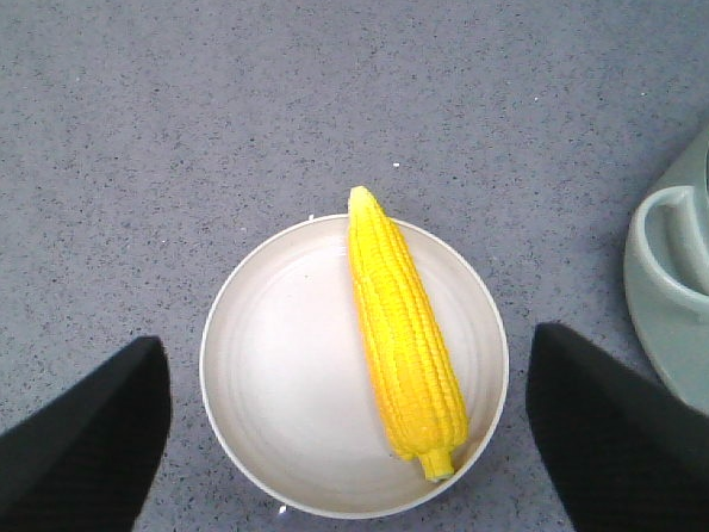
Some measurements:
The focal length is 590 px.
<question>Left/right offset of the cob at (x=421, y=403) with respect to the end effector?</question>
<answer>right 4.5 cm</answer>
<question>Which way should the end effector shift to line up with the white plate at (x=287, y=395), left or right?</question>
<answer>left</answer>
<question>Q: lateral offset of the pale green electric pot at (x=683, y=263) from the end effector's fingertips.</question>
<answer>right 18.2 cm</answer>
